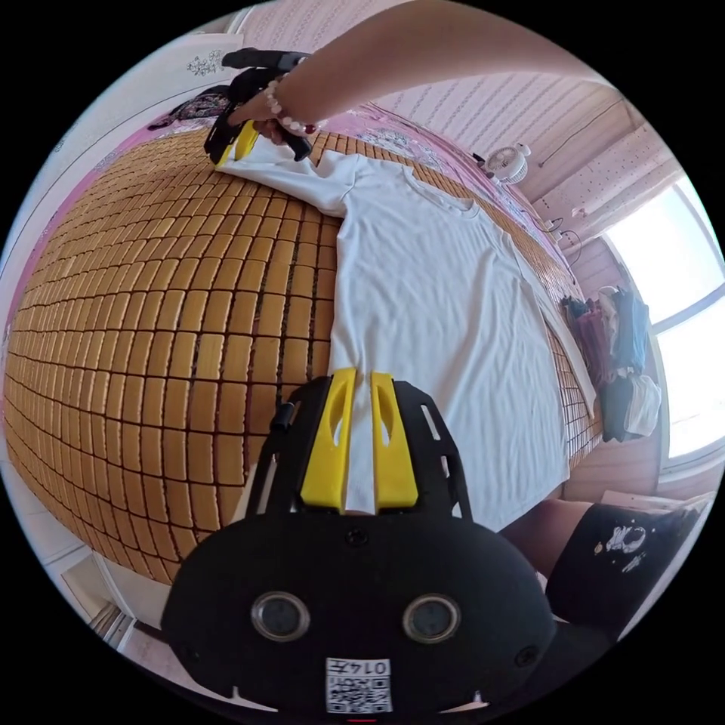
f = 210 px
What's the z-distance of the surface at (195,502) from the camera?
Roughly 10.7 cm.

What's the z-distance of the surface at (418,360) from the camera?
Roughly 20.4 cm.

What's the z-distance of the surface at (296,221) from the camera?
Roughly 20.2 cm.

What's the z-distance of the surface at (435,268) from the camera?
Roughly 25.8 cm.

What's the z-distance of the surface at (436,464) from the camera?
Roughly 6.9 cm.

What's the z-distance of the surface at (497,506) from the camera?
Roughly 19.7 cm.

